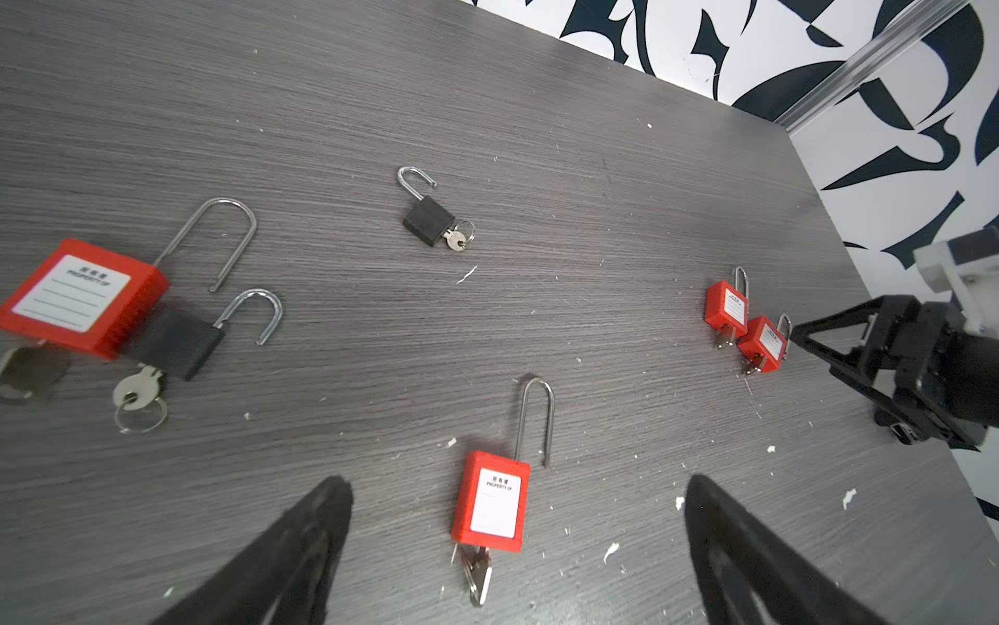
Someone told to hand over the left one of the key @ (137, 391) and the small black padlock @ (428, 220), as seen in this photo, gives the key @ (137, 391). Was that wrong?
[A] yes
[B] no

[B]

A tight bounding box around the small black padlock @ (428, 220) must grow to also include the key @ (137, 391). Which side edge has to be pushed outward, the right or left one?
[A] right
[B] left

[B]

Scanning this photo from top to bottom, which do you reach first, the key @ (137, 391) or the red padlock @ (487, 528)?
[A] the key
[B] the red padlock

[A]

